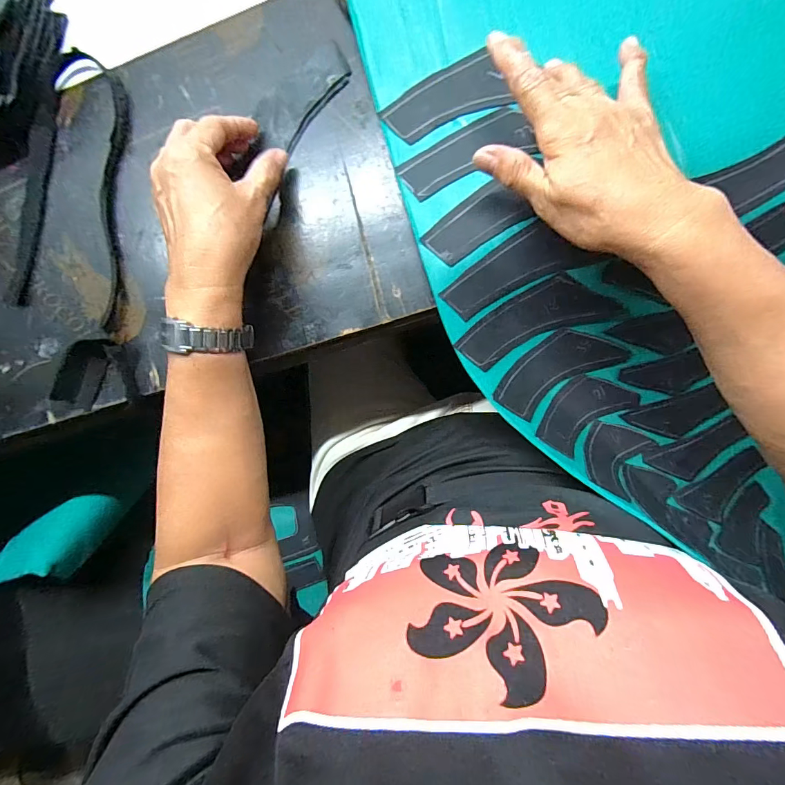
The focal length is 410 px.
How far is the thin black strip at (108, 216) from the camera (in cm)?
34.0
